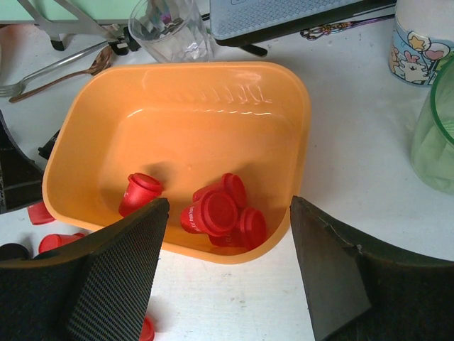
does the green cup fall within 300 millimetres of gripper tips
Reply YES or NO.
YES.

